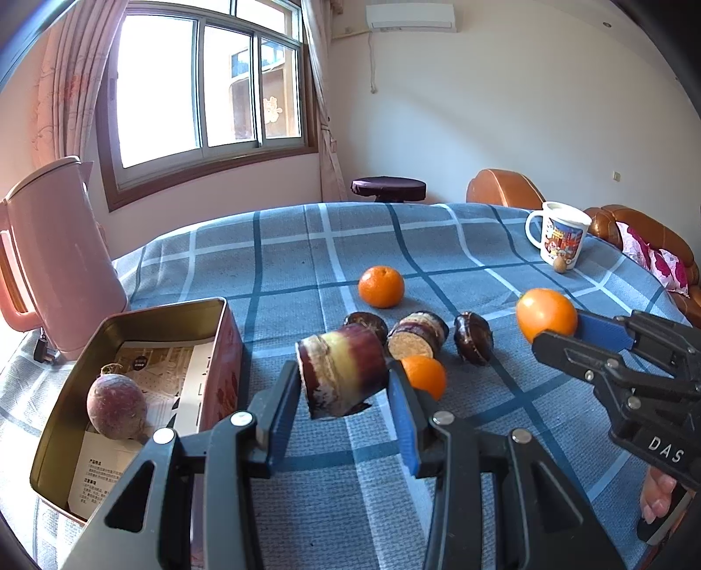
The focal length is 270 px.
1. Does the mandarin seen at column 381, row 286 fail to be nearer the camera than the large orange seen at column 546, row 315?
yes
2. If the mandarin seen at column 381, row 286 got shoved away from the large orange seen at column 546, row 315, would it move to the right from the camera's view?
no
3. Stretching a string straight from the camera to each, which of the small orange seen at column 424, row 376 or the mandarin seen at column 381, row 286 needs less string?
the small orange
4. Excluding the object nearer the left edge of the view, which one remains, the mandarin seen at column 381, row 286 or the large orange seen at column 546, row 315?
the large orange
